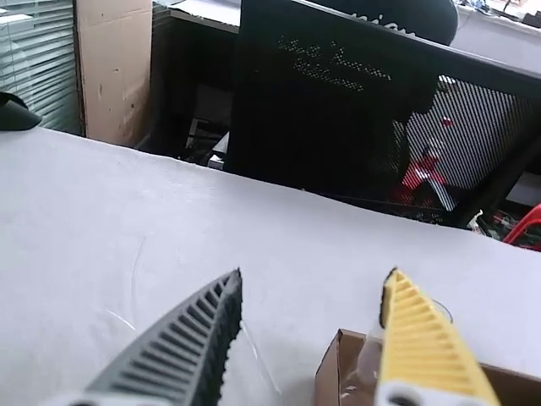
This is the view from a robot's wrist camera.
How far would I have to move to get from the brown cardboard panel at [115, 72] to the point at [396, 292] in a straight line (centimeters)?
151.7cm.
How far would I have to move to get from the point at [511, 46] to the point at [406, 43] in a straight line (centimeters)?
224.5cm.
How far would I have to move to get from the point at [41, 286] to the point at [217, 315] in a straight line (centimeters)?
26.8cm.
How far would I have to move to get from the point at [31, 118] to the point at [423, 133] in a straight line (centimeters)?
58.9cm.
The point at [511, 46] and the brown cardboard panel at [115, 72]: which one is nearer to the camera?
The brown cardboard panel at [115, 72].
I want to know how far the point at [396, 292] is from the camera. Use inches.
4.7in.
